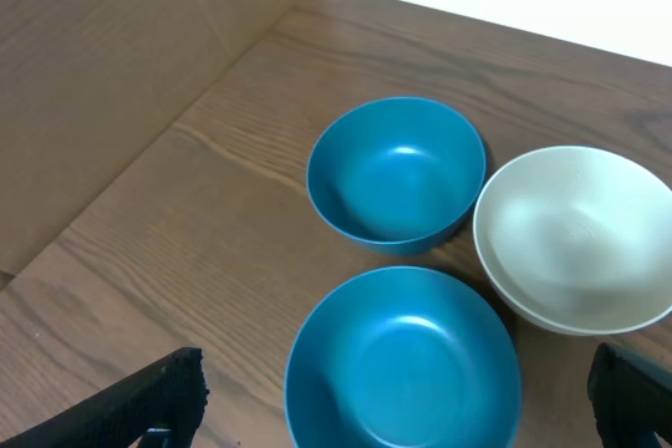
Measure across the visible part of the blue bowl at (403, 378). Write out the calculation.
True size ≈ 16.8 cm
Opposite edges: (290, 357), (515, 357)
Size in pixels = 515 - 290 = 225 px
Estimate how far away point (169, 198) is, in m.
0.48
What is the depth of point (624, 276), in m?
0.36
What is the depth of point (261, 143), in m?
0.50
